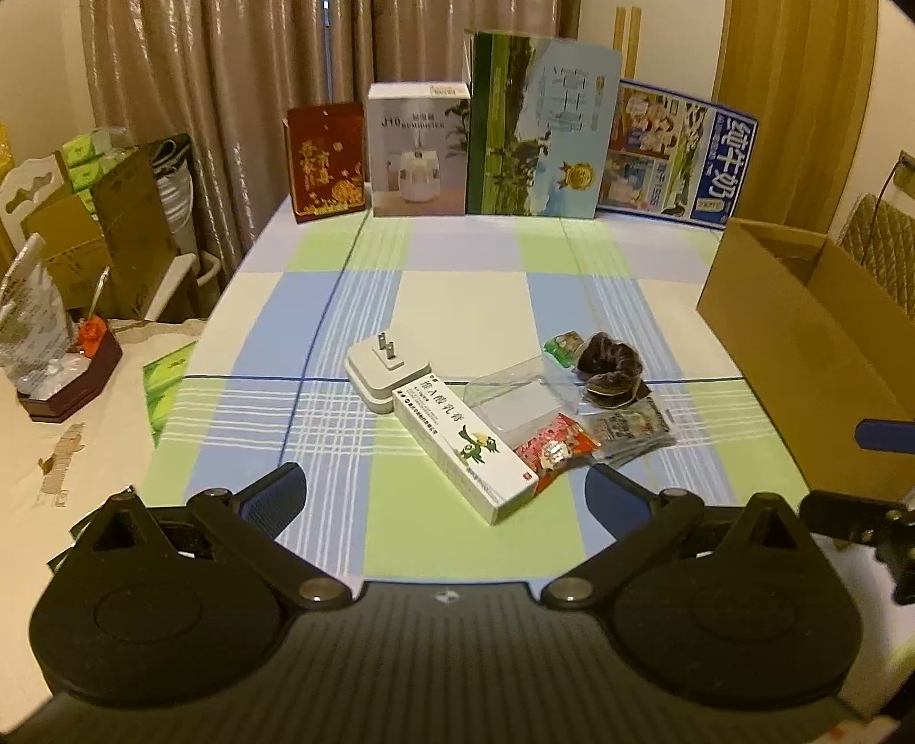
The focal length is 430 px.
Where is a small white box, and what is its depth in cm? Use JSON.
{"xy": [493, 479], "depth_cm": 27.8}
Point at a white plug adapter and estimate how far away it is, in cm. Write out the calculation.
Position in the image: (389, 360)
Endpoints: (357, 389), (418, 346)
Apparent size = √((418 - 357)² + (389 - 346)²) = 75 px
True size ≈ 6.3 cm
Depth = focal length × true size / apparent size = 430 × 6.3 / 75 = 36.1 cm
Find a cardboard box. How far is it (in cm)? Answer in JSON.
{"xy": [128, 238], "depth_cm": 86.6}
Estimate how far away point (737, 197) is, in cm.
59.0
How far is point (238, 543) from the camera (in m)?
0.071
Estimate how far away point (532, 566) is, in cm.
25.7
